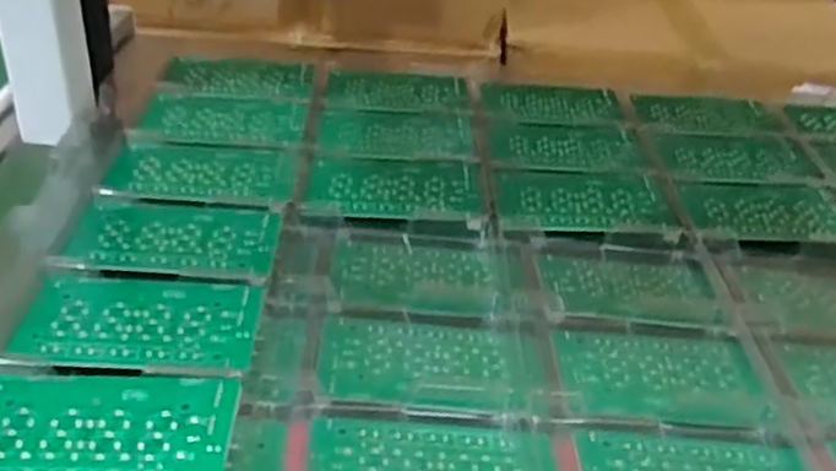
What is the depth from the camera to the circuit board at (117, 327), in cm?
39.6
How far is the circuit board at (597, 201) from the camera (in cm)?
52.9
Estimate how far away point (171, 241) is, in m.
0.45
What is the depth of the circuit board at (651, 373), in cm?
41.4
